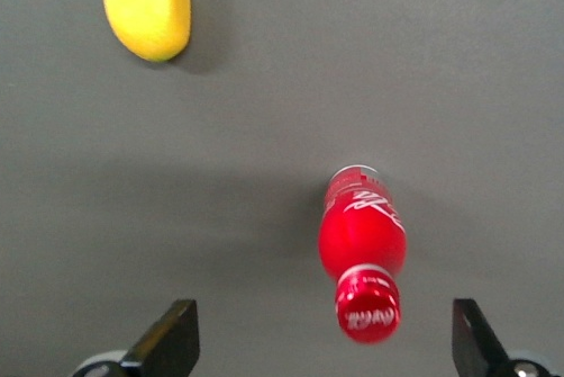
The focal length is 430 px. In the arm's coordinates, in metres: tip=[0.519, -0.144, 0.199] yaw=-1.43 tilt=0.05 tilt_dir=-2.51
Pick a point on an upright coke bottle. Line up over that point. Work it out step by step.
Upright coke bottle: pixel (362, 245)
Spot straight below the gripper: (325, 241)
Error right in the image ≈ 0.018 m
Error up in the image ≈ 0.004 m
Image right, in the arm's axes = (cos(yaw), sin(yaw)) = (cos(-1.43), sin(-1.43)) = (0.140, -0.990)
Image up, in the arm's axes = (-sin(yaw), cos(yaw)) = (0.990, 0.140)
Move = error right · image right + error up · image up = 0.018 · (0.140, -0.990) + 0.004 · (0.990, 0.140) = (0.006, -0.017) m
Target = tip + move = (0.519, -0.144) + (0.006, -0.017) = (0.525, -0.161) m
Length of the move = √(0.006² + (-0.017)²) = 0.018 m
Lined up to begin with (within 0.02 m)? 0.018 < 0.02, so yes
